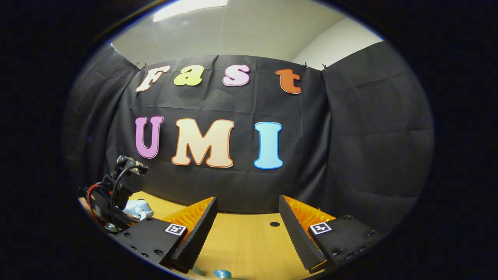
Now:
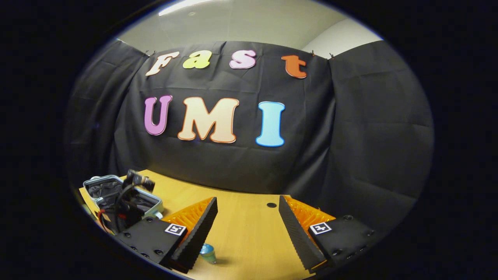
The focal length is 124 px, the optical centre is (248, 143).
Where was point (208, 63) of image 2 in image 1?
[200, 80]
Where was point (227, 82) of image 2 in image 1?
[220, 101]
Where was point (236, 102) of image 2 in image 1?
[231, 123]
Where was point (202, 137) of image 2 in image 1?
[197, 162]
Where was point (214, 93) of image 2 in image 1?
[207, 114]
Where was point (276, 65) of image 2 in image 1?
[270, 81]
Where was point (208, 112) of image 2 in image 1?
[203, 135]
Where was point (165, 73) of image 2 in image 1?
[155, 90]
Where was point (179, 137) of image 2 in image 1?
[174, 161]
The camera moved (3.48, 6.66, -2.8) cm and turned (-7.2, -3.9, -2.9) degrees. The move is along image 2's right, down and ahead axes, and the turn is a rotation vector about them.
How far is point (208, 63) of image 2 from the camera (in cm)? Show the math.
In image 1: (200, 80)
Lens distortion: too large to triangulate
Estimated depth ≈ 75.6 cm
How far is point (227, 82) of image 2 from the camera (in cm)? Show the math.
In image 1: (220, 101)
Lens distortion: too large to triangulate
Estimated depth ≈ 77.3 cm
